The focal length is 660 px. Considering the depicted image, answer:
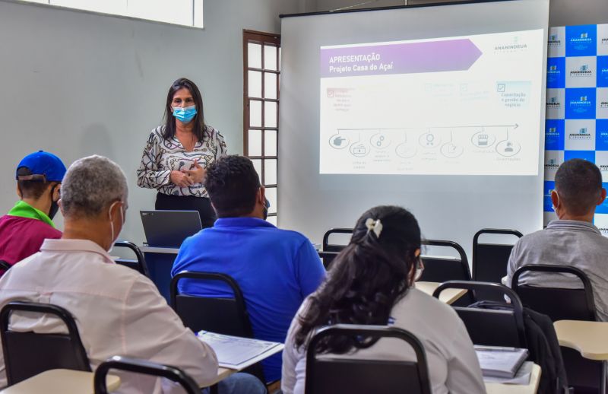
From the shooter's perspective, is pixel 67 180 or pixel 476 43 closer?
pixel 67 180

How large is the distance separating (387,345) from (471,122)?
165 inches

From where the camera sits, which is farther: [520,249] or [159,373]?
[520,249]

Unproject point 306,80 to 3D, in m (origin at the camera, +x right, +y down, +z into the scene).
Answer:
(0.02, -1.06, 5.98)

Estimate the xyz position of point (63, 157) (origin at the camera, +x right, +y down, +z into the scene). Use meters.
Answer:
(-1.66, -0.27, 4.54)

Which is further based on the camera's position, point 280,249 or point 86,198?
point 280,249

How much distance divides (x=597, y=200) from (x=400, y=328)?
1.75m

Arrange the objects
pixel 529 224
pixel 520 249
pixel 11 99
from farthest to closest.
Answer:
pixel 529 224 > pixel 11 99 > pixel 520 249

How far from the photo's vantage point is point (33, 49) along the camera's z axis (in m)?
4.35

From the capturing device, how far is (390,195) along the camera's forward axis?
567 cm

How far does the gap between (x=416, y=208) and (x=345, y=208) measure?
0.64 m

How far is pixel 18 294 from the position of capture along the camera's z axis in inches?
64.2

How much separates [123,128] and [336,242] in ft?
7.02

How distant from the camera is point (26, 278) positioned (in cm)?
164

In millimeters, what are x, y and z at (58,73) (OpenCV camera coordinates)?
(-1684, -848, 4516)

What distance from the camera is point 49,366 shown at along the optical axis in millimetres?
1598

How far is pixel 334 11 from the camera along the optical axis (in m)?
5.97

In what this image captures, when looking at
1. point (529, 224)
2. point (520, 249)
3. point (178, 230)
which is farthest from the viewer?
point (529, 224)

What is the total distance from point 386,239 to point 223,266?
0.86 meters

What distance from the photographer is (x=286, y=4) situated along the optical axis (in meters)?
6.47

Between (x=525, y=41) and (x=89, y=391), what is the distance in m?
4.66

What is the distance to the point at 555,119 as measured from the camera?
17.1ft

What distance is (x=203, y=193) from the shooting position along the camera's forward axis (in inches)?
168
